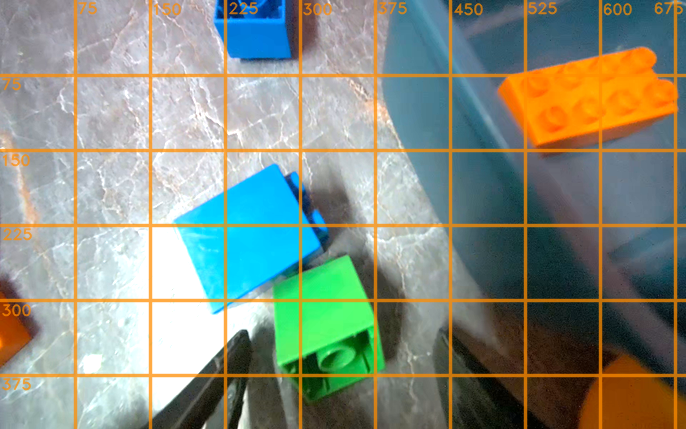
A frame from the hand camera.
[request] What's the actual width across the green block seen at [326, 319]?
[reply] 32 mm.
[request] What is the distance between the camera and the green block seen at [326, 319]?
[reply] 77 mm.
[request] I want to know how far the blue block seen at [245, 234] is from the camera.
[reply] 78 mm.
